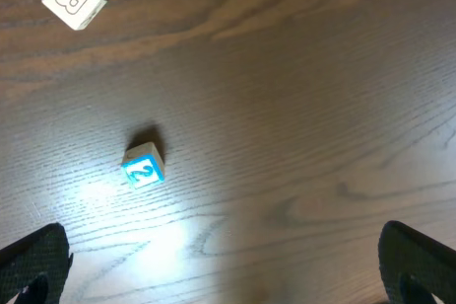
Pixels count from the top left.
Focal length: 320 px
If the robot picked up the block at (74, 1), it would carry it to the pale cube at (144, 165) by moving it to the right in the frame.
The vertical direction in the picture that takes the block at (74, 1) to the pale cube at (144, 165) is down.
